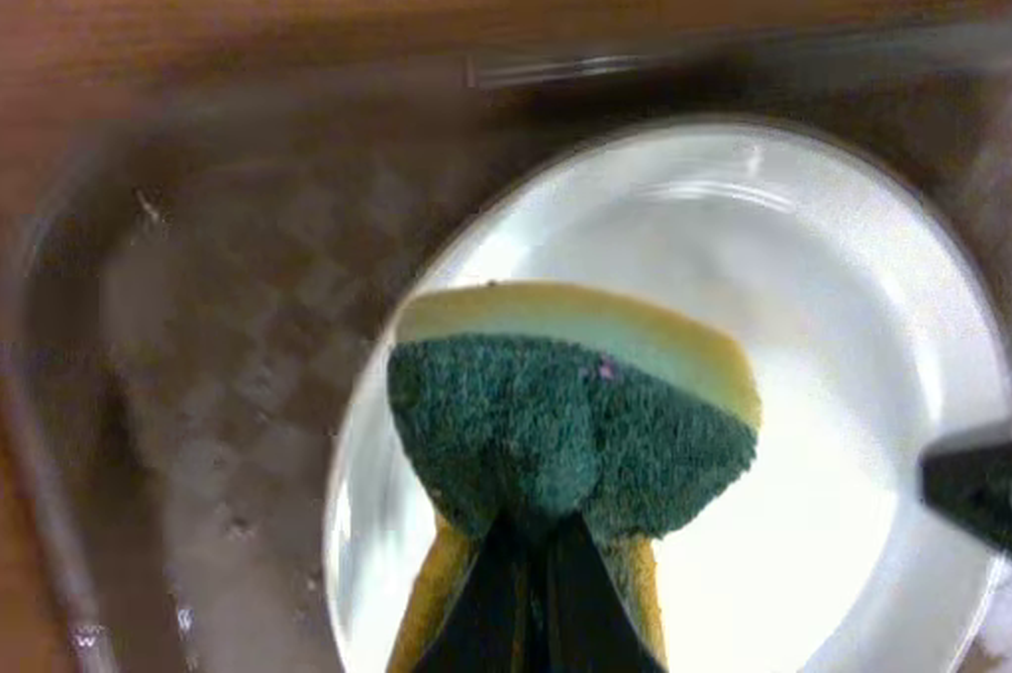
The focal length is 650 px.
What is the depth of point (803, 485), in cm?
19.2
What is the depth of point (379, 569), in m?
0.16
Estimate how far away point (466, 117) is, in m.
0.16
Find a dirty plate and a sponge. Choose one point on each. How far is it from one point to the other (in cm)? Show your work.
Dirty plate: pixel (725, 218), depth ≈ 17.3 cm
Sponge: pixel (575, 398), depth ≈ 8.4 cm
Gap in the image plane ≈ 5.8 cm
Depth gap = 17.3 - 8.4 = 8.9 cm
Straight-line distance = √(gap in the image plane² + depth gap²) = √(5.8² + 8.9²) = 10.6 cm
